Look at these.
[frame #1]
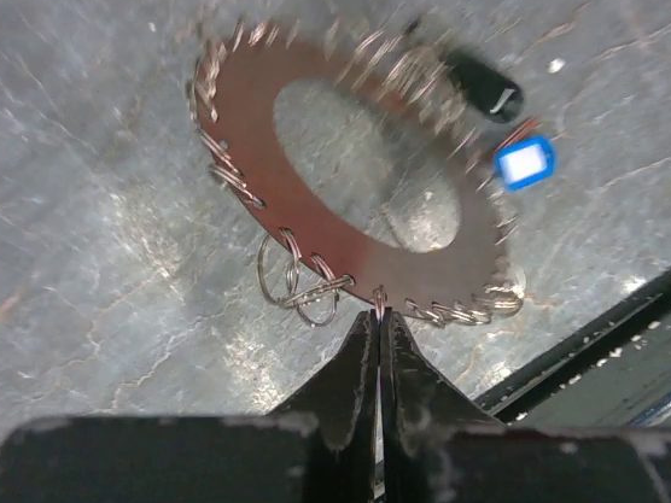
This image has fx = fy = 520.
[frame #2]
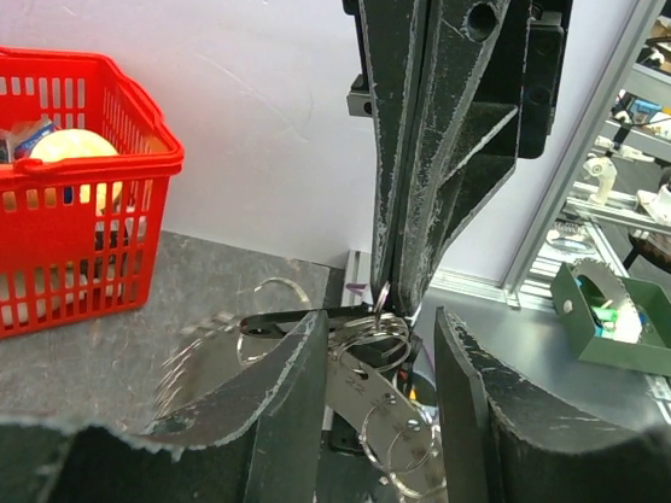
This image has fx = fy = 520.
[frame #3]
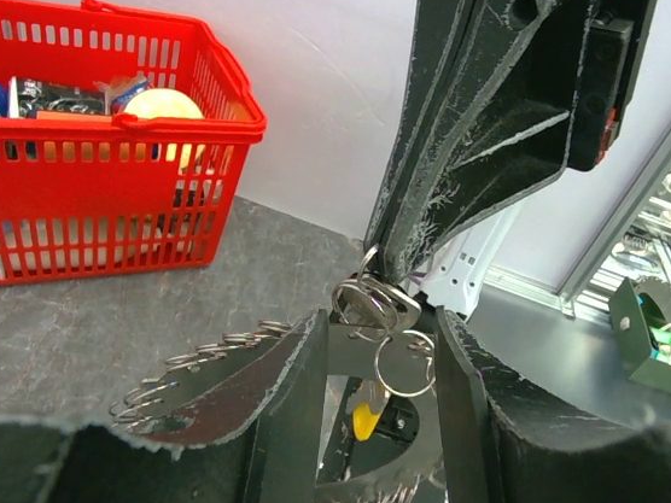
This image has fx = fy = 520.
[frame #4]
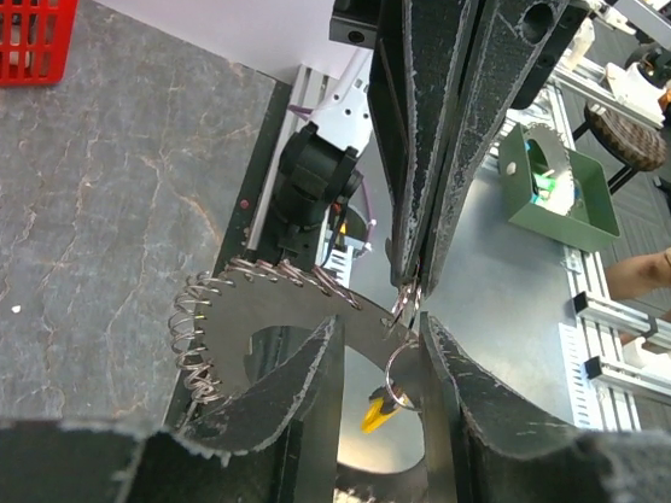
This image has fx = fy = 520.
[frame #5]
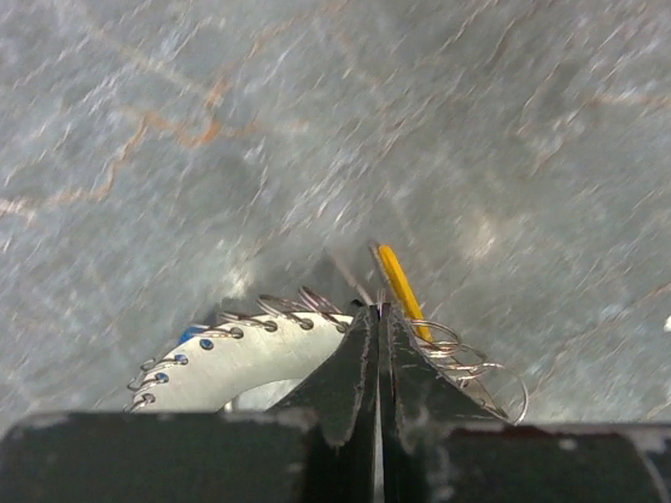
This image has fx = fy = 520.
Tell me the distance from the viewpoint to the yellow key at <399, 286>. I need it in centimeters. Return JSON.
{"result_cm": 21.6}
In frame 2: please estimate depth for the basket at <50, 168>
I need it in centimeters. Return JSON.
{"result_cm": 50.9}
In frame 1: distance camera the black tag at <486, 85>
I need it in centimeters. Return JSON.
{"result_cm": 26.0}
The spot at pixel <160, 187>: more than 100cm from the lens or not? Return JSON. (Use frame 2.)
{"result": false}
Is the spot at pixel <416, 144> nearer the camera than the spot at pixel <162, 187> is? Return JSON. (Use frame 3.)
{"result": true}
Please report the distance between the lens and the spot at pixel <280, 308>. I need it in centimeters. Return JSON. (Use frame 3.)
{"result_cm": 71.9}
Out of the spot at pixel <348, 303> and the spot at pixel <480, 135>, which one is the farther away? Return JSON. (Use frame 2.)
{"result": "spot at pixel <348, 303>"}
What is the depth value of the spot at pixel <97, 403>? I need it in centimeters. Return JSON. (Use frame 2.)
{"result_cm": 59.2}
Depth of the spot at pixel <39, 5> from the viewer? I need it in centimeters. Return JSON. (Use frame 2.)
{"result_cm": 75.7}
